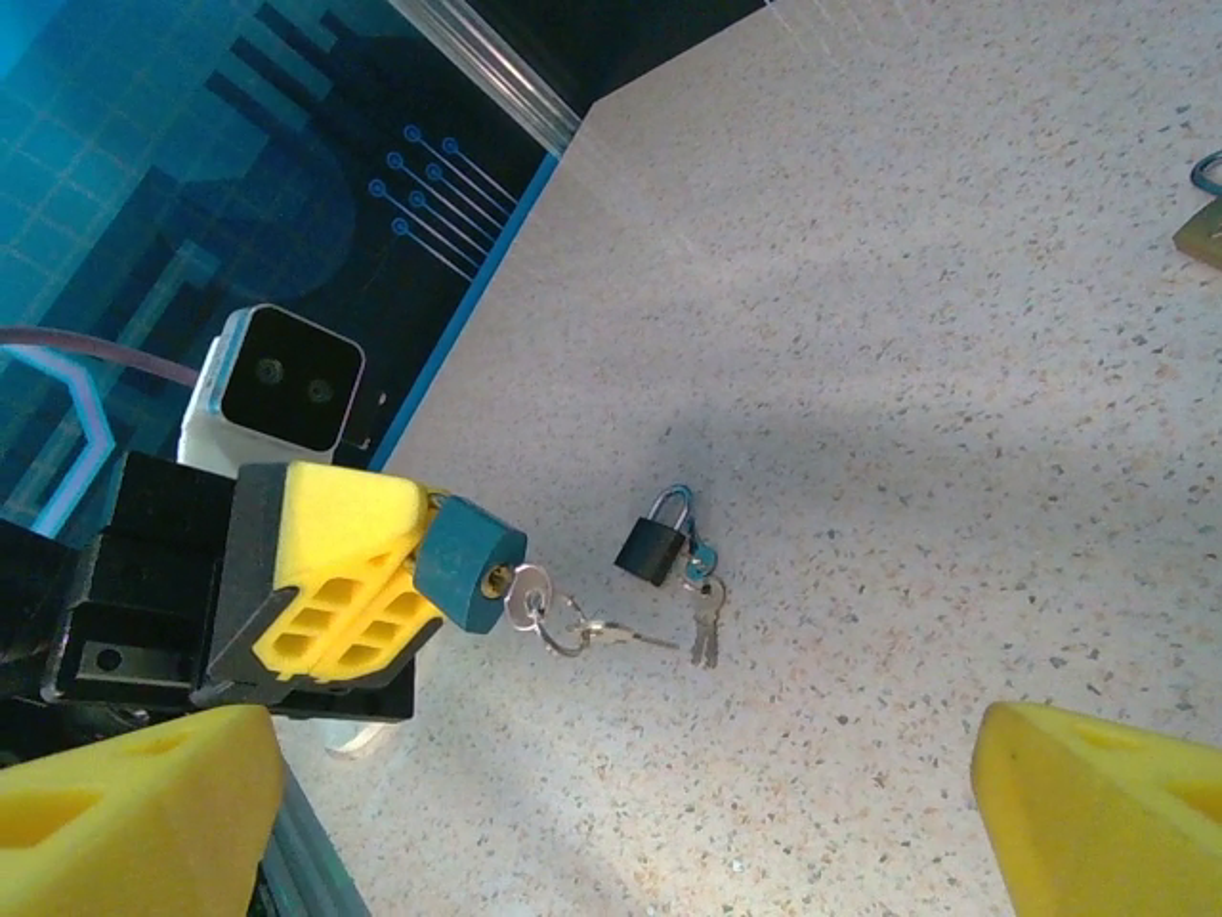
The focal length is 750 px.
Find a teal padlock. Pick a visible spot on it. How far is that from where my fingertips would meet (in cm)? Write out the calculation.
Where the fingertips would meet: pixel (624, 744), depth: about 9.3 cm
Teal padlock: pixel (464, 560), depth: about 16.6 cm
Ahead = object depth - fingertip depth = 16.6 - 9.3 = 7.3 cm
Right of the fingertips: about -3.4 cm
Down from the fingertips: about -1.4 cm
Total distance = sqrt(ahead^2 + right^2 + down^2) = sqrt(7.3^2 + (-3.4)^2 + (-1.4)^2) = 8.2 cm
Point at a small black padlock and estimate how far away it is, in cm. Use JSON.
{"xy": [659, 543], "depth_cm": 35.6}
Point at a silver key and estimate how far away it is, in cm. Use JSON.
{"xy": [518, 593], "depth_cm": 15.8}
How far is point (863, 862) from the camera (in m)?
0.228
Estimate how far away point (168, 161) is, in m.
0.663
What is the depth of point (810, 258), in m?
0.399
